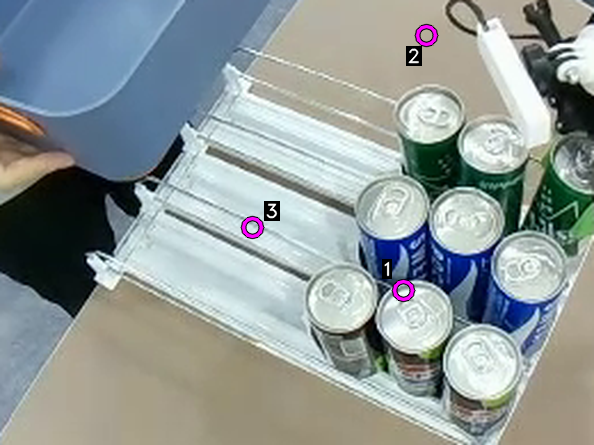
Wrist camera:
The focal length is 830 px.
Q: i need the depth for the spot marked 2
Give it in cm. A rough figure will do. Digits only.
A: 80
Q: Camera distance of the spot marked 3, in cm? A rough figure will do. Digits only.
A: 73
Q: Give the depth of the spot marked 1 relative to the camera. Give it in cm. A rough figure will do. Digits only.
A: 55
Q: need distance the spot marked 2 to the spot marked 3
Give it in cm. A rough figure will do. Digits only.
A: 26
